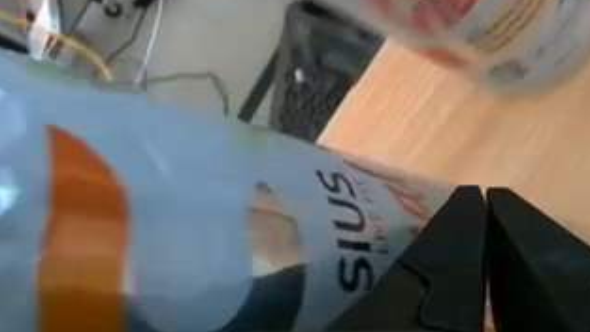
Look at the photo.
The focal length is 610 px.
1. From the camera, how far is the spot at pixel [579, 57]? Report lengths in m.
0.161 meters
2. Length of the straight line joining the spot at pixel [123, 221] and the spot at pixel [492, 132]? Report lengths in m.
0.137 meters
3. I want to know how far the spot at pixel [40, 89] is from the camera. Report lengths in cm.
7.3 centimeters
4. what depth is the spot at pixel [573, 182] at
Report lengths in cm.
15.7 centimeters
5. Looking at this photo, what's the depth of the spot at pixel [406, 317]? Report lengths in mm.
63 millimeters
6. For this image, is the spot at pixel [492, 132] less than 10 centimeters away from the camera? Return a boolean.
false
